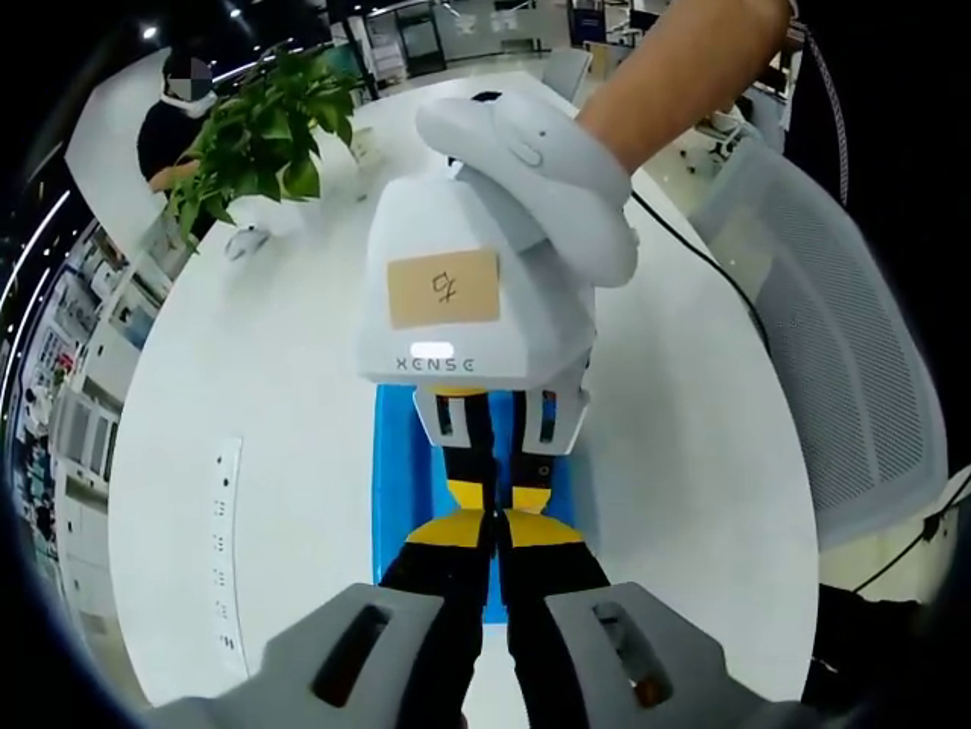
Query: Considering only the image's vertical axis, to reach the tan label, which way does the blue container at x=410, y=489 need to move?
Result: Up.
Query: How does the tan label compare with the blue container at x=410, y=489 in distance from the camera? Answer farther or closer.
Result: Closer.
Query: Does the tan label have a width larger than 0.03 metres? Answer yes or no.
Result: No.
